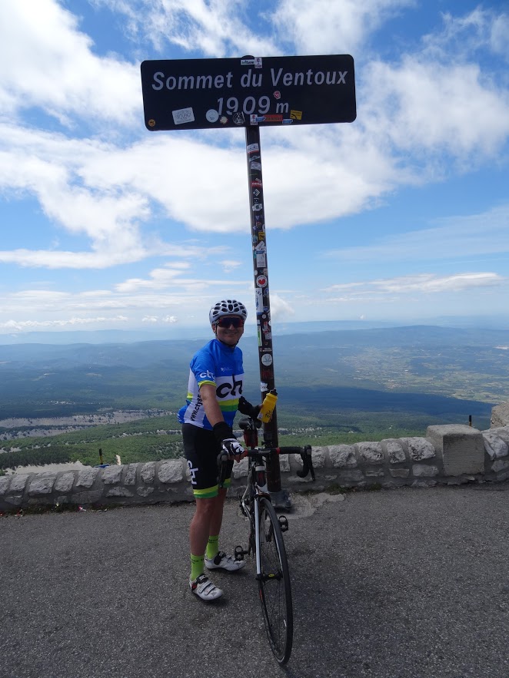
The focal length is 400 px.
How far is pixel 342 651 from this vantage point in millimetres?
2445

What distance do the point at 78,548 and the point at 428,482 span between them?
404 centimetres

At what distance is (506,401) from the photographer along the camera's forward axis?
23.2ft

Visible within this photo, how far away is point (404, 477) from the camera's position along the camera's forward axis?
4957 millimetres

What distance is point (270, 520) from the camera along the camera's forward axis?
264 cm

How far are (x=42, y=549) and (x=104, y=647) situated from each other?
1.74m

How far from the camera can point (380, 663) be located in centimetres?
235

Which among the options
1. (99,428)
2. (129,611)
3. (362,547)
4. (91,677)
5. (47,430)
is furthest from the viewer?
(47,430)

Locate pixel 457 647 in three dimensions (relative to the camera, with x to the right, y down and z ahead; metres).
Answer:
(1.24, 1.89, 2.43)

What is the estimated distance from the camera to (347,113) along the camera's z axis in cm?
441

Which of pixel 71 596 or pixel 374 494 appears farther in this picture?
pixel 374 494

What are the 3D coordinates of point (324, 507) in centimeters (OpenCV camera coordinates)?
(79, 192, 453)

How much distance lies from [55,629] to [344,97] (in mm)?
5506

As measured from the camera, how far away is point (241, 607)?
2930mm

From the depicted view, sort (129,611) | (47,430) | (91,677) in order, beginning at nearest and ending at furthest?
(91,677), (129,611), (47,430)

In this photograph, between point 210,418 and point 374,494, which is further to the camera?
point 374,494

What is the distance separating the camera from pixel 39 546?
4.00 metres

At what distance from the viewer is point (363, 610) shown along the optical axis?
2.81 metres

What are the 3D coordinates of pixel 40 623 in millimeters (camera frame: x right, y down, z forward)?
(-1544, 2051, 2871)

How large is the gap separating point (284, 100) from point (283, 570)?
4.40 meters

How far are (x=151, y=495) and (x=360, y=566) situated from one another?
8.61 ft

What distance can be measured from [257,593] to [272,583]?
65 cm

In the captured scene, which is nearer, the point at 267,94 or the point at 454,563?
the point at 454,563
